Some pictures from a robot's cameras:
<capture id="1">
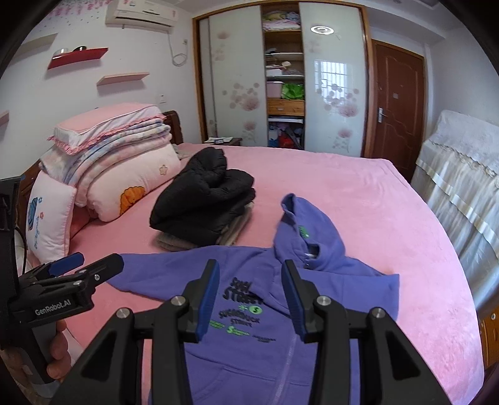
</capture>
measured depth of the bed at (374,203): 77.2 cm
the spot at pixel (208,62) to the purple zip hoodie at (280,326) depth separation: 151.0 cm
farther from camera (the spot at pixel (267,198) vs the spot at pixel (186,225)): the spot at pixel (267,198)
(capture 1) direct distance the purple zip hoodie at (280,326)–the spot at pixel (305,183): 77.0 cm
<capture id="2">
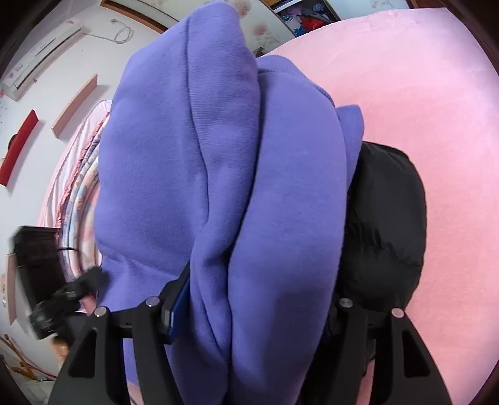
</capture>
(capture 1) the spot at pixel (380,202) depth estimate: 77.1 cm
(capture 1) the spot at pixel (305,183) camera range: 97.8 cm
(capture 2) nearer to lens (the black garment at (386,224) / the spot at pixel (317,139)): the spot at pixel (317,139)
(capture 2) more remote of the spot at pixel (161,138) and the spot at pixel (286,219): the spot at pixel (161,138)
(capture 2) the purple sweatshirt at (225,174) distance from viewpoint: 7.5 cm
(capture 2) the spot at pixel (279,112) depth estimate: 7.3 cm
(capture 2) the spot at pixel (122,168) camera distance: 11.4 cm
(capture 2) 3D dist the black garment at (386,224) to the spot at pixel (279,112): 9.1 cm
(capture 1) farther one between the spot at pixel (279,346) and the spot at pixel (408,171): the spot at pixel (408,171)
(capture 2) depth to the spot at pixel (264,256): 6.6 cm
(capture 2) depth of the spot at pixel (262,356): 6.3 cm
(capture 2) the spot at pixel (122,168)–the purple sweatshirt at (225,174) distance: 9.4 cm
